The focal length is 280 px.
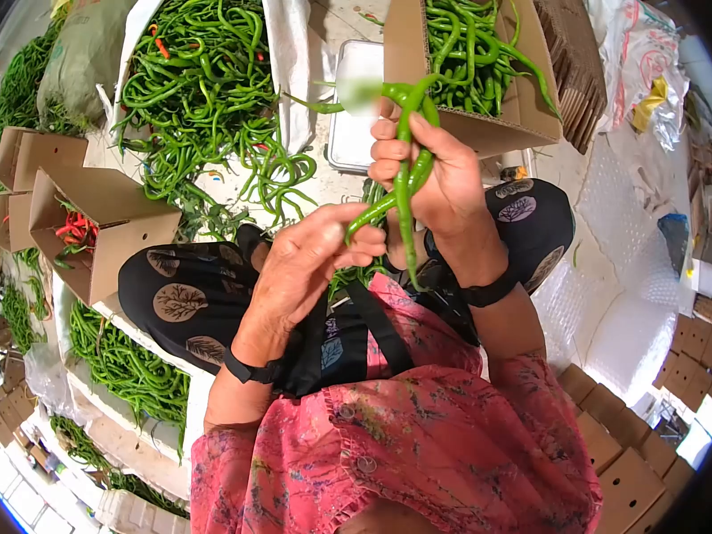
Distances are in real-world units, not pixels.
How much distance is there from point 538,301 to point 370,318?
581mm

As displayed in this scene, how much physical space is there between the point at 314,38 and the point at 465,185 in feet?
2.076

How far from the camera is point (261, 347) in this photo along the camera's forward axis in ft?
0.875

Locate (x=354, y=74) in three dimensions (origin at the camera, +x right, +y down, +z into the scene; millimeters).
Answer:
(3, -440, 517)

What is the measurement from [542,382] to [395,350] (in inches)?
7.42

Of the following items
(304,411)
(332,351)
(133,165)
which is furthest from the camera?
(133,165)

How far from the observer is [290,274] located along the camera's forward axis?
230 mm

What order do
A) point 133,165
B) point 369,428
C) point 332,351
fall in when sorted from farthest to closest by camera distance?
1. point 133,165
2. point 332,351
3. point 369,428

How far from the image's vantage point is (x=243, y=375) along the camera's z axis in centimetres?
26.6

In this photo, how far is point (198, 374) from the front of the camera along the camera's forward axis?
0.500m

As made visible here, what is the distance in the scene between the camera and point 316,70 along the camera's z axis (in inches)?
22.09

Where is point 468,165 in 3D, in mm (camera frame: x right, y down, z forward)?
(92, -81, 199)

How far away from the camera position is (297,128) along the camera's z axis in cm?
58.3

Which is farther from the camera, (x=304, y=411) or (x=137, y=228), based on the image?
(x=137, y=228)

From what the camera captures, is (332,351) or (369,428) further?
(332,351)

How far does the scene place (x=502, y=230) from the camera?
30.2 centimetres

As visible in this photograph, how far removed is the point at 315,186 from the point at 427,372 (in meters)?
0.530

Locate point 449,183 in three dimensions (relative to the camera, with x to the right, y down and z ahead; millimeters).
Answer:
(79, -69, 213)

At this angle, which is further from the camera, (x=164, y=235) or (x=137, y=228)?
(x=164, y=235)

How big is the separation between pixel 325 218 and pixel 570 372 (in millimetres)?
1279

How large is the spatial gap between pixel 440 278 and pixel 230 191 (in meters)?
0.584

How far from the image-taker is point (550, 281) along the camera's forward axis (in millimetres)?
616

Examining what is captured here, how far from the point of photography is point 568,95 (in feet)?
1.288
